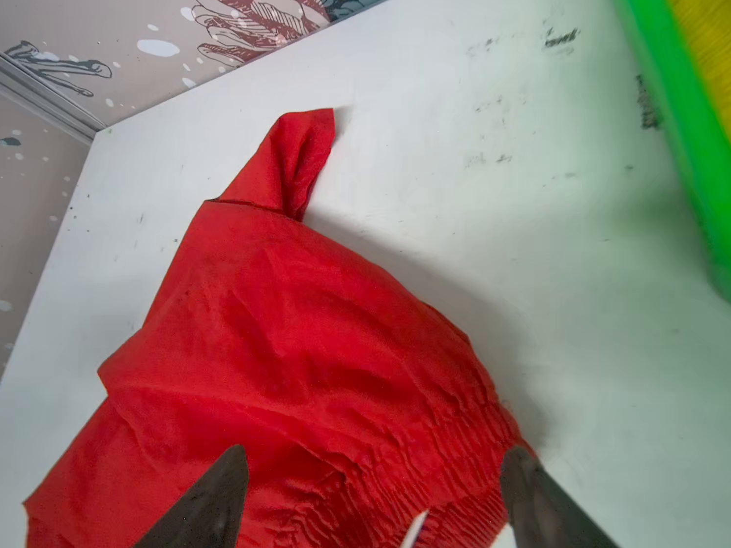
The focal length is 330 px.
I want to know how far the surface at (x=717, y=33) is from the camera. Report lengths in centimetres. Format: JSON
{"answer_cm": 17.1}
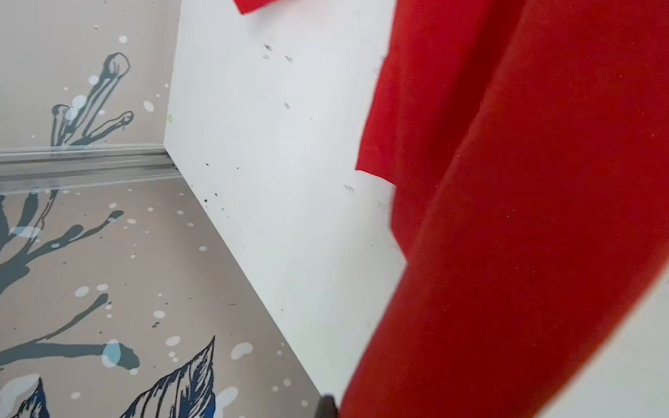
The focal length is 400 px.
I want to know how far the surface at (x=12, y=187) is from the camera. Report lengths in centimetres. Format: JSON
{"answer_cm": 53.9}
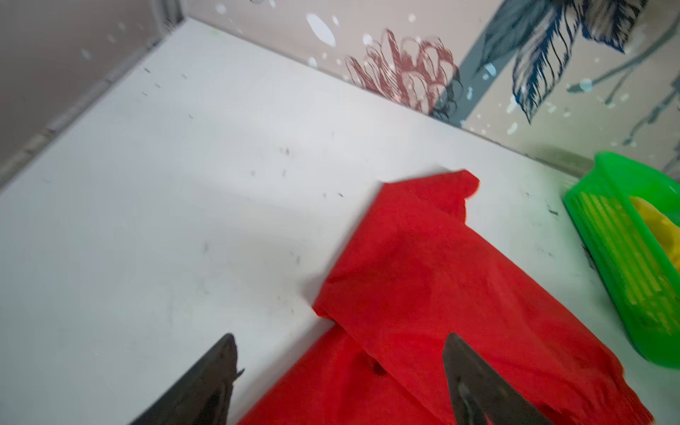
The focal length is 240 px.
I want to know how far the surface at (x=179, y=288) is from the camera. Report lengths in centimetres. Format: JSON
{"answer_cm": 23.1}
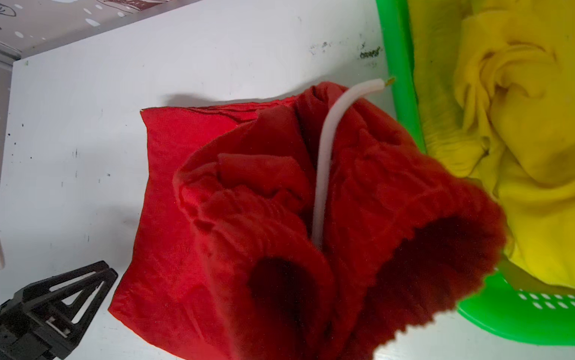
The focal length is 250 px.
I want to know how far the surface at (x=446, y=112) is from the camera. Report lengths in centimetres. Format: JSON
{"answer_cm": 20.8}
